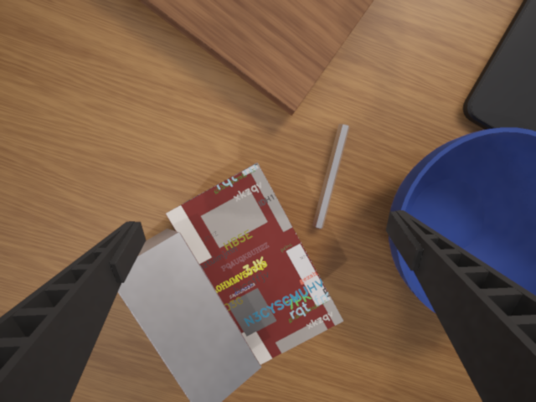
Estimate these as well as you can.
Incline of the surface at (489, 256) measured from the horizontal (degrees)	42
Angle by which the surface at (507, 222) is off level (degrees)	42
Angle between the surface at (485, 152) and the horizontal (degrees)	52
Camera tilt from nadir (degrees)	8
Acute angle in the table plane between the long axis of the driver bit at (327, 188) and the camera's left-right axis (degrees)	77
